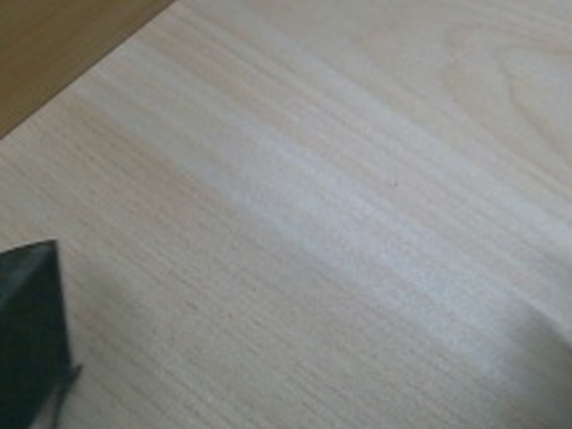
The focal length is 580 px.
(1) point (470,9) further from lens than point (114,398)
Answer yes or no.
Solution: Yes.
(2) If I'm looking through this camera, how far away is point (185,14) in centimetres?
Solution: 13.9 centimeters.
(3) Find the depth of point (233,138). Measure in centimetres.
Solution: 12.0 centimeters.
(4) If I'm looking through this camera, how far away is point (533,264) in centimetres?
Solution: 10.7 centimeters.
